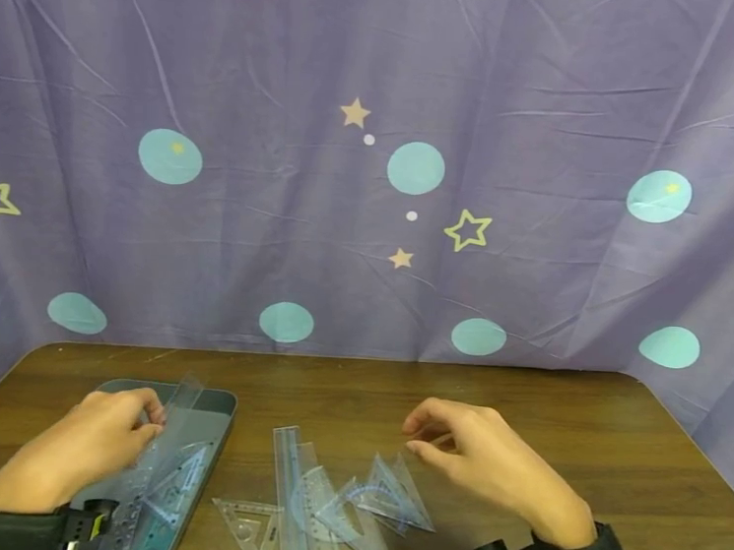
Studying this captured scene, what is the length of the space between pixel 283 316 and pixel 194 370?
16.1cm

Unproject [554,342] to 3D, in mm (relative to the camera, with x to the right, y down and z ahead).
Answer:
(299, 119, 730)

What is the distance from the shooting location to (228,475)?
54.4 cm

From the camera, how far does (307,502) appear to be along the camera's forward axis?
0.520 m

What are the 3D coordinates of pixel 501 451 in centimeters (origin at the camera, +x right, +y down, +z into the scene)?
(10.5, 15.4, 35.7)

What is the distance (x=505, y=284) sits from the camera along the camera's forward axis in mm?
671

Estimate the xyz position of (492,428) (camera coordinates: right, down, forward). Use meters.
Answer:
(0.102, 0.139, 0.371)

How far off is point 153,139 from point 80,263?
0.781 feet

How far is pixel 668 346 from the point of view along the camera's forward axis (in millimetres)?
726

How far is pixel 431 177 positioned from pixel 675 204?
312 mm

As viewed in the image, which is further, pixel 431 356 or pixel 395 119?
pixel 431 356

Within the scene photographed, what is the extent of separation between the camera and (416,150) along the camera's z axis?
0.572 meters

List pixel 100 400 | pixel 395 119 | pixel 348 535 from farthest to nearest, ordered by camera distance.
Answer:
pixel 395 119
pixel 348 535
pixel 100 400

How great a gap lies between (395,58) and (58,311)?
61.9 cm

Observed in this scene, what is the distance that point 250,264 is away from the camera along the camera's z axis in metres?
0.662

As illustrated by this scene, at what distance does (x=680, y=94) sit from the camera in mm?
537

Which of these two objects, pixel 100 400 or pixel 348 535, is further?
pixel 348 535

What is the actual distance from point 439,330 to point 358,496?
0.302 metres

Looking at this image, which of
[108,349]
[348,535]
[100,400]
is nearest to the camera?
[100,400]

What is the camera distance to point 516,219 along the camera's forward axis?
24.20 inches

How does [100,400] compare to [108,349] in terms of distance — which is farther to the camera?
[108,349]

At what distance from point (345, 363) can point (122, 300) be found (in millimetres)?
355

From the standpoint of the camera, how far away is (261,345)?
2.461 feet
